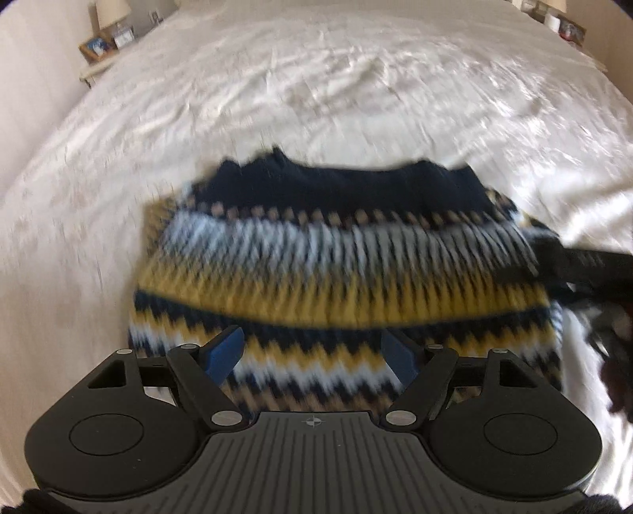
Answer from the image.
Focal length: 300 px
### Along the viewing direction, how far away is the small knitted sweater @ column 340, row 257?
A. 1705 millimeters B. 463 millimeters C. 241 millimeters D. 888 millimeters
C. 241 millimeters

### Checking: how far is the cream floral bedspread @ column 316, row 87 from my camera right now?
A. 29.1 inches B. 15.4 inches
B. 15.4 inches

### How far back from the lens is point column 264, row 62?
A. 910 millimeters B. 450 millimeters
B. 450 millimeters

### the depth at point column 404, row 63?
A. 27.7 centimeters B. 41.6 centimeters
B. 41.6 centimeters

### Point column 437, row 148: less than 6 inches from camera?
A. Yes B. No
B. No

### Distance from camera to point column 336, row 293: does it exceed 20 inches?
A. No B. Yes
A. No

